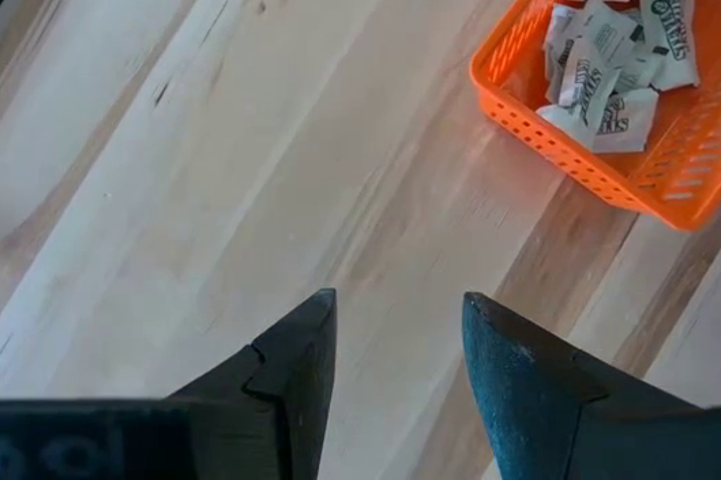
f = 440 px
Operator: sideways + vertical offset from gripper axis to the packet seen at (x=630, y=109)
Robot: 0.123 meters right and 0.041 meters up
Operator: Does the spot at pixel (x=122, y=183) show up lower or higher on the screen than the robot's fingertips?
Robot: Higher
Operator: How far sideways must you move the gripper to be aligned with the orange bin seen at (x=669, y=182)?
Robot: 0.132 meters right
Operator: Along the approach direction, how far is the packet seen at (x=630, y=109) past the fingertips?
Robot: 0.135 meters
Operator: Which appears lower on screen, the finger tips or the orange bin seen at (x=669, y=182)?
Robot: The finger tips
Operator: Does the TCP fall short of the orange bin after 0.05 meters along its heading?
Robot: Yes
